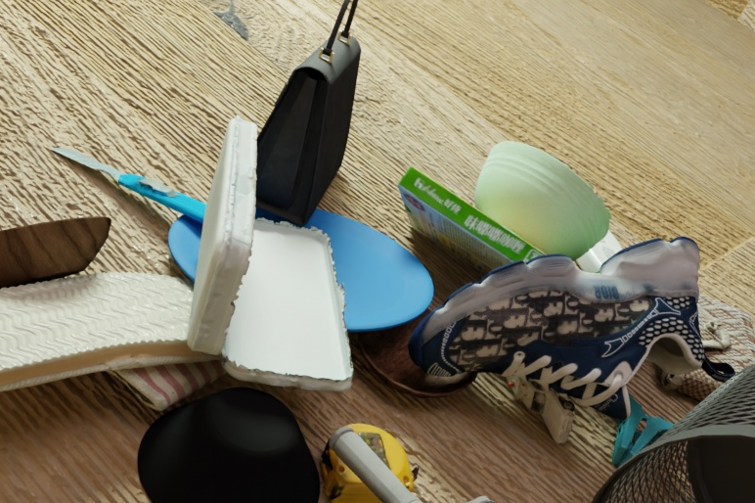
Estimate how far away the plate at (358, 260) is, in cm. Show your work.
Edges: (173, 222), (429, 306)
Physical size across the line of sight ≈ 22.8 cm
Apparent size = √((429 - 173)² + (306 - 222)²) = 269 px
Focal length ≈ 900 px
Distance from the camera = focal length · physical size / apparent size = 900 · 22.8 / 269 = 76.3 cm
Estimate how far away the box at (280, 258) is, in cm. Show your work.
Edges: (256, 126), (223, 359)
Physical size across the line of sight ≈ 16.7 cm
Apparent size = √((256 - 223)² + (359 - 126)²) = 235 px
Distance from the camera = focal length · physical size / apparent size = 900 · 16.7 / 235 = 64.0 cm
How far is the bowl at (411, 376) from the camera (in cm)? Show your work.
Edges: (354, 339), (476, 376)
Physical size across the line of sight ≈ 10.7 cm
Apparent size = √((476 - 354)² + (376 - 339)²) = 127 px
Distance from the camera = focal length · physical size / apparent size = 900 · 10.7 / 127 = 75.8 cm
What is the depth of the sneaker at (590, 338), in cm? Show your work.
Edges: (411, 359), (698, 318)
Physical size across the line of sight ≈ 23.5 cm
Apparent size = √((698 - 411)² + (359 - 318)²) = 290 px
Distance from the camera = focal length · physical size / apparent size = 900 · 23.5 / 290 = 72.9 cm
